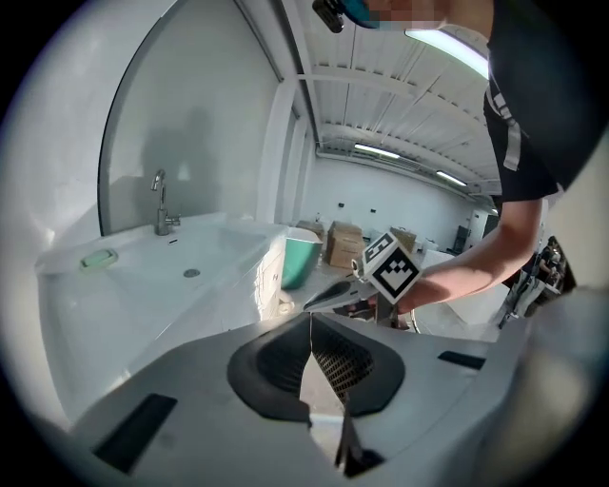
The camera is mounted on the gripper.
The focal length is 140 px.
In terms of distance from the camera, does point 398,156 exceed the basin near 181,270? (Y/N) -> Y
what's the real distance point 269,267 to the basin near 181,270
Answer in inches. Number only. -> 15.3
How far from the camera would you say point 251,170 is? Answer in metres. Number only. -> 1.373
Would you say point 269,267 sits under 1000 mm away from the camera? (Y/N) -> Y
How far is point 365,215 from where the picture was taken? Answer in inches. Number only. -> 177.2
